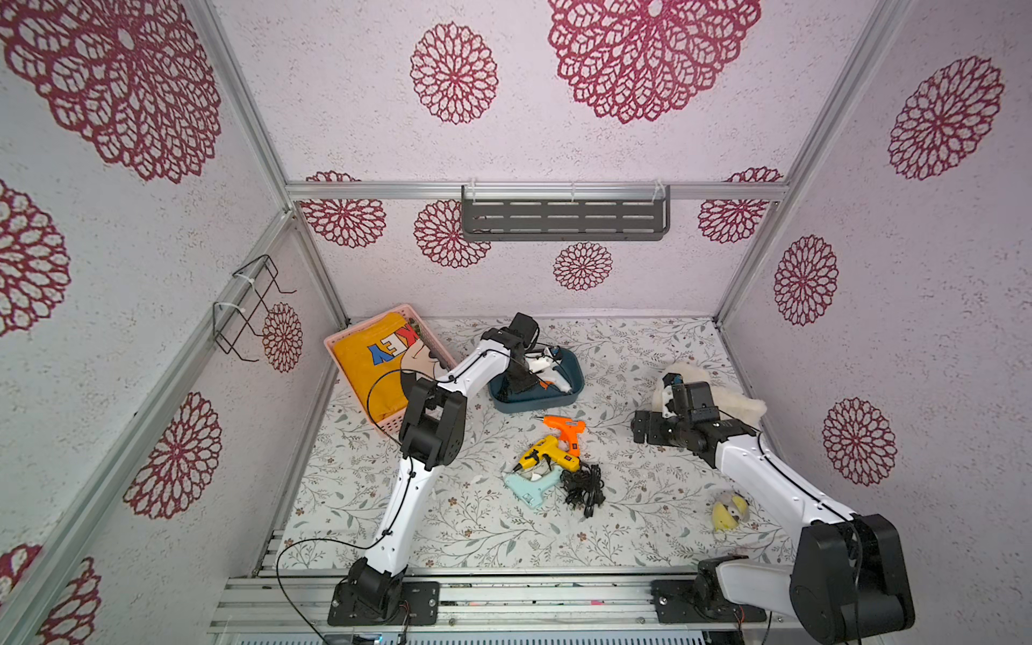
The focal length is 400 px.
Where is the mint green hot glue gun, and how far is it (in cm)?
(530, 491), 87.8 cm
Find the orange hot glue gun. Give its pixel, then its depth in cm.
(569, 429), 97.9 cm
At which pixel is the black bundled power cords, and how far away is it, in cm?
(583, 487), 87.4 cm
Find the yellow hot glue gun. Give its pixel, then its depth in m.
(547, 448), 0.940 m
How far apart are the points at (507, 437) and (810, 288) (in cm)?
78.9
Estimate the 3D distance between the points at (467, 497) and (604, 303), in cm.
71.8
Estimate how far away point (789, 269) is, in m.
0.991
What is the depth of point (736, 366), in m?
1.190
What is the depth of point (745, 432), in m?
0.610
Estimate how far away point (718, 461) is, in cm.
60.7
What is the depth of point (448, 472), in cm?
93.0
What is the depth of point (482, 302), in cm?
124.5
